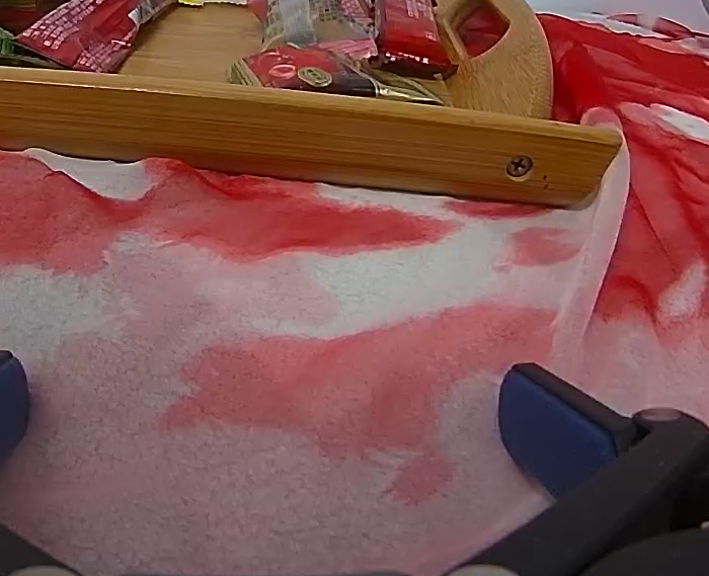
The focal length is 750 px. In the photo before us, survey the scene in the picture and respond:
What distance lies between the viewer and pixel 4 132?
0.214 metres

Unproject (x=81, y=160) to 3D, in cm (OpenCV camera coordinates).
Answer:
(-8.2, -3.8, 21.5)

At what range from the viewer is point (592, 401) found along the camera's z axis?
114mm

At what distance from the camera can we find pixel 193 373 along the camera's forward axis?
0.522ft

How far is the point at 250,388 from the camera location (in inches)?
6.23

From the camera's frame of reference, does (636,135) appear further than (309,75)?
Yes

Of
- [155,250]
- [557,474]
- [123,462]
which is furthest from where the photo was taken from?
[155,250]

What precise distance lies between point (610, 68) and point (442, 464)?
1.010ft

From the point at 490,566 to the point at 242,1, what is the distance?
1.104 ft

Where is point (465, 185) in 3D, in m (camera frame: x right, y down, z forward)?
(0.034, -0.031, 0.227)

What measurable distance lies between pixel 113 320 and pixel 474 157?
0.380ft

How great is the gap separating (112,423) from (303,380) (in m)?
0.041

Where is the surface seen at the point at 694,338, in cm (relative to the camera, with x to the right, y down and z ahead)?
(9.0, 1.5, 18.6)

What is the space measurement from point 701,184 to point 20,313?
23.7cm

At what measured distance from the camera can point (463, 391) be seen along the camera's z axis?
165 millimetres

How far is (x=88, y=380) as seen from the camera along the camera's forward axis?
15.2 centimetres

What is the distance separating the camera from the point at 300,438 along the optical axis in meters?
0.150

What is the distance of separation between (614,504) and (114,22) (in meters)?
0.271

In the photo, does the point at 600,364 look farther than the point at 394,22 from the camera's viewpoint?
No

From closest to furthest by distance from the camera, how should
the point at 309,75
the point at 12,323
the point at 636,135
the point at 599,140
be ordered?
the point at 12,323 < the point at 599,140 < the point at 309,75 < the point at 636,135

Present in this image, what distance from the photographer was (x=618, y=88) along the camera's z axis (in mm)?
356

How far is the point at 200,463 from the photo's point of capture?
141 mm

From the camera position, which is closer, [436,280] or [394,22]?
[436,280]
